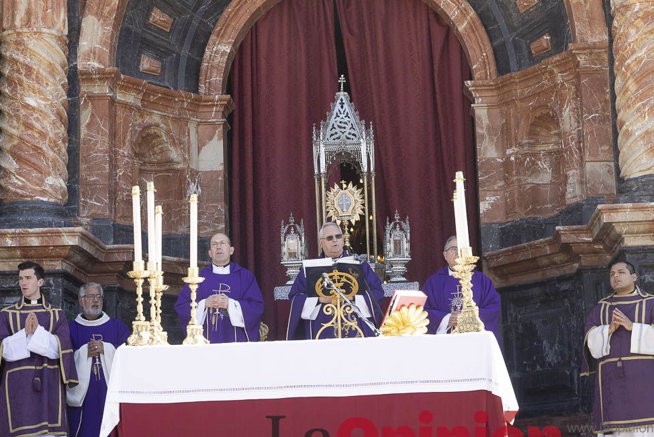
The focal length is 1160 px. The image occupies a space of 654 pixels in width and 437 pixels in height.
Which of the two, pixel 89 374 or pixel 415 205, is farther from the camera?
pixel 415 205

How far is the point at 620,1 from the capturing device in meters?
9.99

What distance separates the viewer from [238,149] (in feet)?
40.2

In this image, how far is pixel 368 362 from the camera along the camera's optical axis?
6273 millimetres

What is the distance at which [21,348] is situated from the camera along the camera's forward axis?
851cm

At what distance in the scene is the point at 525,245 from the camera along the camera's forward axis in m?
10.7

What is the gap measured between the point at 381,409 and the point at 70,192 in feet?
17.4

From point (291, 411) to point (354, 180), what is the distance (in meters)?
6.02

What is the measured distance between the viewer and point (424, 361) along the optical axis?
6.24 metres

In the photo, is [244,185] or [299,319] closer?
[299,319]

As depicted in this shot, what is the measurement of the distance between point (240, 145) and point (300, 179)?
74cm

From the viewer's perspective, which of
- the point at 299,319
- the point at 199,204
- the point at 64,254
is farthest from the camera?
the point at 199,204

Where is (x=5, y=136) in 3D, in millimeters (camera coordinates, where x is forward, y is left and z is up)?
(10349, 2864, 727)

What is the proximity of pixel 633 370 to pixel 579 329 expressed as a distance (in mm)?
2253

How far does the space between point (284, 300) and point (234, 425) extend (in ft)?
14.7

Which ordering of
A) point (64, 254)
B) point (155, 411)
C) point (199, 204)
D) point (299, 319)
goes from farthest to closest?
point (199, 204) > point (64, 254) > point (299, 319) > point (155, 411)

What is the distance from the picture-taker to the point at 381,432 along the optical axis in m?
6.18

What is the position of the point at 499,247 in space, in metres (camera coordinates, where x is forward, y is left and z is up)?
(11.32, -1.69, -0.29)

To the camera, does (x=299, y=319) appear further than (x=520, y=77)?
No

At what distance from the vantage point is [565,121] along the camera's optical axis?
10998 millimetres

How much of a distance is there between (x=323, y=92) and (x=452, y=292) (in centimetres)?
388

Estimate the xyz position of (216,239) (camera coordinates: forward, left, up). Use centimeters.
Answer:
(877, 83, -16)

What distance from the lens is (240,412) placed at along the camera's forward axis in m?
6.25
